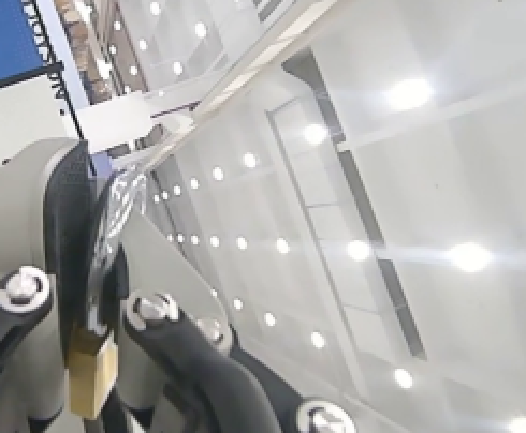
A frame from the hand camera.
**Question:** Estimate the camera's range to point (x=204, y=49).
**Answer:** 6.24 m

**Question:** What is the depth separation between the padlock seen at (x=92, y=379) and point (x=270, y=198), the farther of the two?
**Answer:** 6.78 m

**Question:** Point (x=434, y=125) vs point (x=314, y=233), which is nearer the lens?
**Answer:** Point (x=434, y=125)

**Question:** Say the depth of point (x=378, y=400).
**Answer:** 6.43 m

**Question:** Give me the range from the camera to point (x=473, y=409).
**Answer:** 5.58 m

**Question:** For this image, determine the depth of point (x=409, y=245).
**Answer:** 5.77 m

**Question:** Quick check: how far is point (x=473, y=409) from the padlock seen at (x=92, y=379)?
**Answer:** 6.12 m

